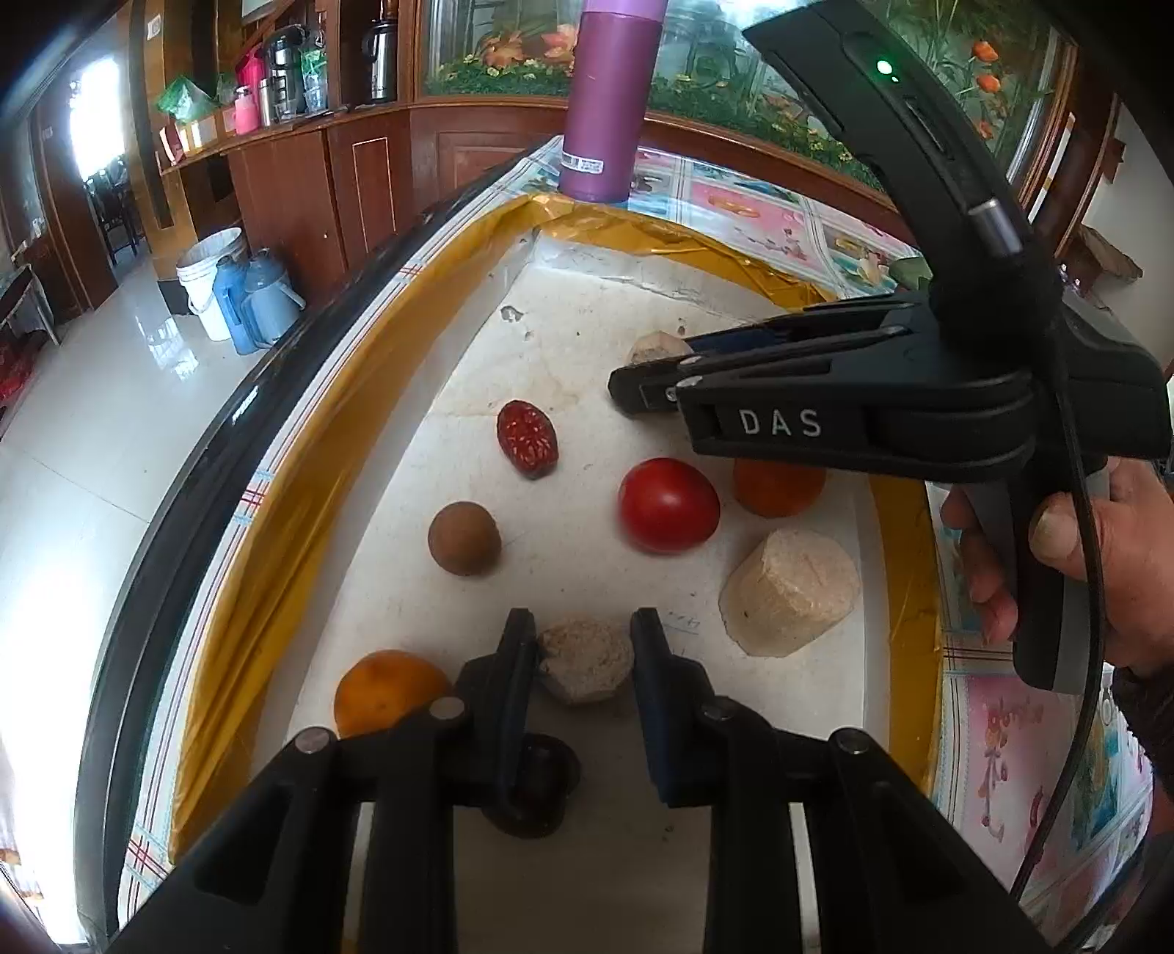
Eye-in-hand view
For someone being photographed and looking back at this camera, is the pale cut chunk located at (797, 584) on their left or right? left
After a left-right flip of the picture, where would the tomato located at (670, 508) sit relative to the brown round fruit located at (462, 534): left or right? left
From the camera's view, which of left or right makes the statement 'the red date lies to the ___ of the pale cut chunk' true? left
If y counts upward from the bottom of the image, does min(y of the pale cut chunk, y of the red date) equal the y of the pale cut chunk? yes
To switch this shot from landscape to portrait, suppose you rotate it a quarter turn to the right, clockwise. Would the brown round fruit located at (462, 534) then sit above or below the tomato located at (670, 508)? above
